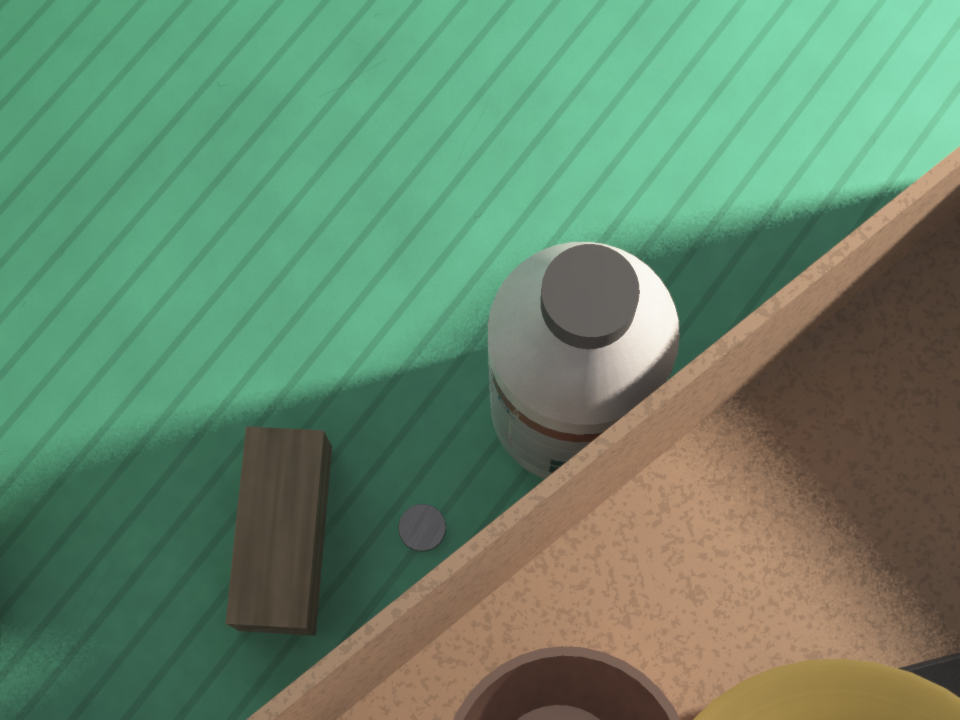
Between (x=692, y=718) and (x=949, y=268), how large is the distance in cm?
20.8

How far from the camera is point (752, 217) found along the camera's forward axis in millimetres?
599

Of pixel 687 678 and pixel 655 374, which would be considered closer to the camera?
pixel 655 374

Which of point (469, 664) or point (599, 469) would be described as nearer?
point (599, 469)

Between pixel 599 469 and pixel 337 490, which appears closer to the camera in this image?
pixel 599 469

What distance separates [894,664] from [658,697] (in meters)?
0.127

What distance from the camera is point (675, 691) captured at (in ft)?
1.785

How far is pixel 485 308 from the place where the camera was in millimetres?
590

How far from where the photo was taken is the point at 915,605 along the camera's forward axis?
551 millimetres

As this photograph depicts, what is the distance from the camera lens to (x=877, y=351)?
0.579m

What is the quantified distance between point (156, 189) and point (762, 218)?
251 millimetres

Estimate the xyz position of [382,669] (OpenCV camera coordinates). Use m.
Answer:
(-0.034, 0.109, 0.515)

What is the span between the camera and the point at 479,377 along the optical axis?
58.2 cm

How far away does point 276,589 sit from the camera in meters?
0.532

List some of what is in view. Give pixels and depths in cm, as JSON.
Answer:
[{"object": "block", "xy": [279, 531], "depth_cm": 53.8}]

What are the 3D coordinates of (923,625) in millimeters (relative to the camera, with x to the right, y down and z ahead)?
(167, 100, 549)

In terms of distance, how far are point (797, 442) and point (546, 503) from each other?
154 millimetres

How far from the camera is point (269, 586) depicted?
1.748 ft
